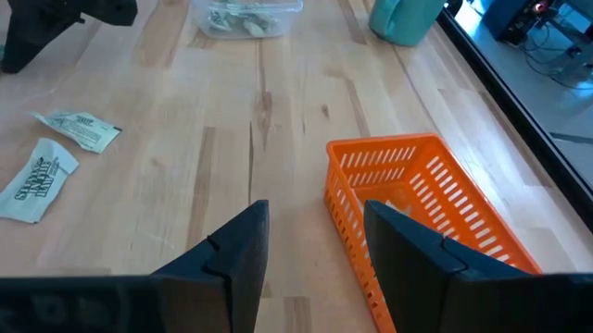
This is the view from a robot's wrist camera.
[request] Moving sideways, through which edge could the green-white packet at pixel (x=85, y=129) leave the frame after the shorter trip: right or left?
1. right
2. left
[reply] 2. left
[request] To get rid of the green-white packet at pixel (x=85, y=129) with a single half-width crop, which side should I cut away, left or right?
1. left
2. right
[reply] 1. left
